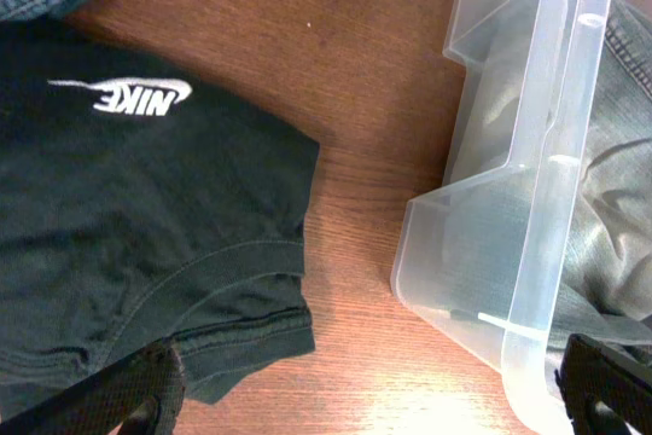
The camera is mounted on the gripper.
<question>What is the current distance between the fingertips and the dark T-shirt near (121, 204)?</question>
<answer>14.0 centimetres.</answer>
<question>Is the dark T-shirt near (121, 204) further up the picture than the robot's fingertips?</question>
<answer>Yes.</answer>
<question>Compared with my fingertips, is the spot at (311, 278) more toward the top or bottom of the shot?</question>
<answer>Top.</answer>
